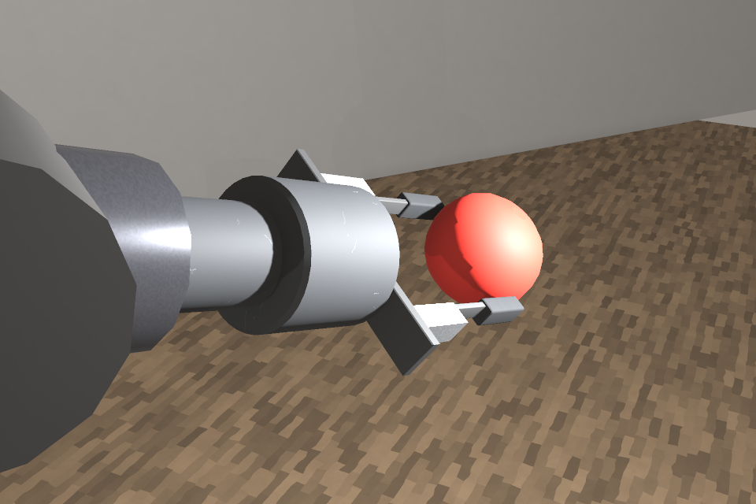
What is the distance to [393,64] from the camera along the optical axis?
3019 millimetres

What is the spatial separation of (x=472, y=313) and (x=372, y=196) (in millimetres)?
99

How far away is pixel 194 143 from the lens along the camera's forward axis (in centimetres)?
277.3

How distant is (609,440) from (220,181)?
1.72 meters

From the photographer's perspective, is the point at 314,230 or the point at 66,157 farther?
the point at 314,230

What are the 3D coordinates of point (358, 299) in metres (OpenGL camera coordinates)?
(-0.009, -0.022, -0.353)

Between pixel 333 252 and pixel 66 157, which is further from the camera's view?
pixel 333 252

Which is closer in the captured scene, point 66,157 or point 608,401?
point 66,157

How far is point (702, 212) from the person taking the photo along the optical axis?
290.5cm

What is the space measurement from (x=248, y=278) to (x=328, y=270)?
3.6 centimetres

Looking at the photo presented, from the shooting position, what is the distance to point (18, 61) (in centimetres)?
240.4

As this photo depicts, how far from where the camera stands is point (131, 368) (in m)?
1.98

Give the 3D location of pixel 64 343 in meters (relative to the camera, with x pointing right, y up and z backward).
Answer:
(-0.087, -0.025, -0.216)

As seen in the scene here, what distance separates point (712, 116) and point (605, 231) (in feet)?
5.52

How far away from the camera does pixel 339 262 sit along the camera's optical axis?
33.4cm

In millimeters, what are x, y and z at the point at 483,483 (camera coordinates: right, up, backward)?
(220, -481, -1618)

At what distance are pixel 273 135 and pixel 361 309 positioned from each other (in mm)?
2613

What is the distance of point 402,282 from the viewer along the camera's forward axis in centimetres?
239.7

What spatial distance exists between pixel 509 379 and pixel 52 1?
176.5 centimetres

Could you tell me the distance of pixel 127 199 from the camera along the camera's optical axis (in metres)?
0.26

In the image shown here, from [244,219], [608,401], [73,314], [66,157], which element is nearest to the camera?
[73,314]

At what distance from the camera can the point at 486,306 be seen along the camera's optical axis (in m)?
0.43

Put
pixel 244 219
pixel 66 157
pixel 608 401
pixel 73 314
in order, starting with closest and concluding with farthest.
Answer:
pixel 73 314, pixel 66 157, pixel 244 219, pixel 608 401
